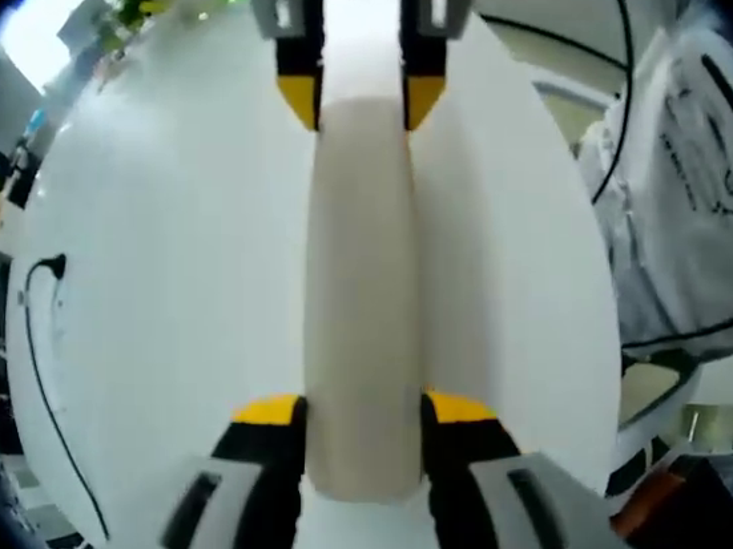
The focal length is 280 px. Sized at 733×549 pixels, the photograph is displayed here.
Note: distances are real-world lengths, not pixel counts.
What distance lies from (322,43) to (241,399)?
21.1 centimetres

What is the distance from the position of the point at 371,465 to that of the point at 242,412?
6.7cm

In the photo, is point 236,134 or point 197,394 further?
point 236,134

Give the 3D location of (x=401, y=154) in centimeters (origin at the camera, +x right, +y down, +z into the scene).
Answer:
(1.9, -6.7, 14.5)

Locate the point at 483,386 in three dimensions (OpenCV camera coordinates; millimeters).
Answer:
(69, 66, 145)

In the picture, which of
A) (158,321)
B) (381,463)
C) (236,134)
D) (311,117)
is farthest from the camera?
(236,134)

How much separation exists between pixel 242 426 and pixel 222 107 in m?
0.29

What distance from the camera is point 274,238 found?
0.18 m

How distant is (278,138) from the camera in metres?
0.20

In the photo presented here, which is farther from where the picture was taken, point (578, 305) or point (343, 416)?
point (578, 305)

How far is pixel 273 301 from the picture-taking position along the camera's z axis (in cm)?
16.8

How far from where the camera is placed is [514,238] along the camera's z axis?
6.50 inches

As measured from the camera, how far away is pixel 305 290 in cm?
13.7

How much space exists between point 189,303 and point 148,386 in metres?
0.08

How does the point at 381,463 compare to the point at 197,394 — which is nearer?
the point at 381,463

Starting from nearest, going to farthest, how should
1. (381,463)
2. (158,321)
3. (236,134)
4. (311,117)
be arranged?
(381,463) < (311,117) < (158,321) < (236,134)

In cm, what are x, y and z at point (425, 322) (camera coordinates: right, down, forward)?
(3.4, 2.8, 15.8)

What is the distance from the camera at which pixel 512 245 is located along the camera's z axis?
0.16 m

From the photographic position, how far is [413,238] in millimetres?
138

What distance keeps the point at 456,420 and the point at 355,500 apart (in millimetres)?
80

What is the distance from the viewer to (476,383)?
5.76 inches

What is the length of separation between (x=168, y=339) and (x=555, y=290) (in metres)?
0.28

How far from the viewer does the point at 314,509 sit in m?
0.13
